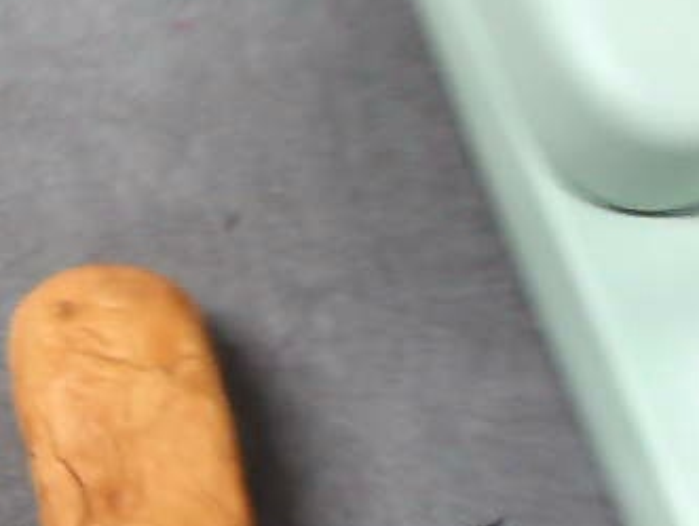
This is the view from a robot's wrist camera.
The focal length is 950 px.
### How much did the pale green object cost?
Can't tell from the photo

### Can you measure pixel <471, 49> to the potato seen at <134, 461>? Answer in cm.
13.1 centimetres.

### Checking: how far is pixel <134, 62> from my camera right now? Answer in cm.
29.2 centimetres.

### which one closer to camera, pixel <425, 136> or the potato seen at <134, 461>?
The potato seen at <134, 461>.

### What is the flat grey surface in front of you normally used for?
It is normally used for resting things on.

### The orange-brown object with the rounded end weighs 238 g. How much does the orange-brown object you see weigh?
The orange-brown object weighs 238 g.

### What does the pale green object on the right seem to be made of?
Smooth plastic or painted metal

